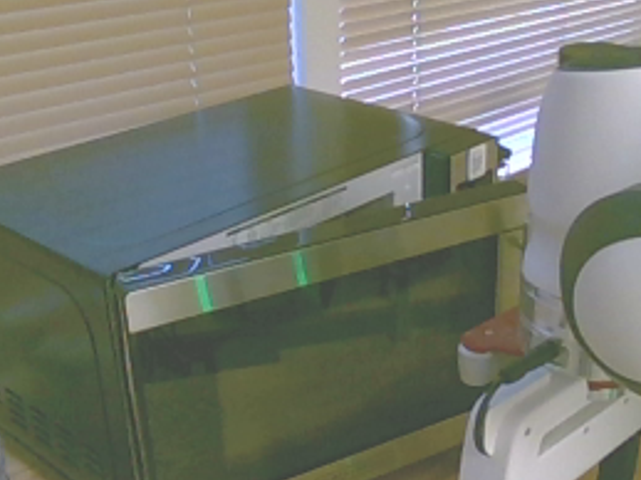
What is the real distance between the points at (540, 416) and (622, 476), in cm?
15.2
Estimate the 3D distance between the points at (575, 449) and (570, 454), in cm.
0.5
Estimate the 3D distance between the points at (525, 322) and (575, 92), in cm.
14.0
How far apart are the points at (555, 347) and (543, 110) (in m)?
0.132
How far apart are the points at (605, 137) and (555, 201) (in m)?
0.046
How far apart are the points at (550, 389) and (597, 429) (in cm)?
6.3
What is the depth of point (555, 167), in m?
0.524
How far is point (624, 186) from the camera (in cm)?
50.8
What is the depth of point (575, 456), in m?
0.582
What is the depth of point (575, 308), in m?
0.441
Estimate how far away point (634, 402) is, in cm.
61.9
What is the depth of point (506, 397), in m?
0.536
